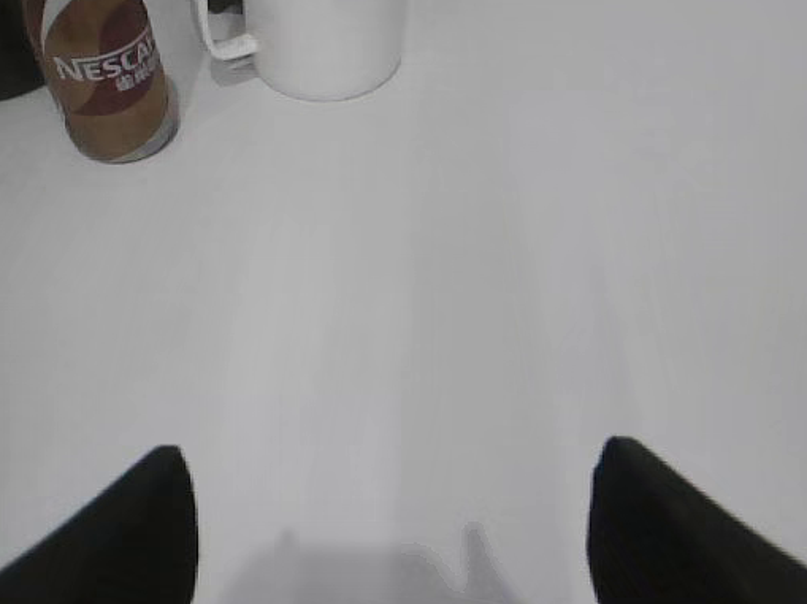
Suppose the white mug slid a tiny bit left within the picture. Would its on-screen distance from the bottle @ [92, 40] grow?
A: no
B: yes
A
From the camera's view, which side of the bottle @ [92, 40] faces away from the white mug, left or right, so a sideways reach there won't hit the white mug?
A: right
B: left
B
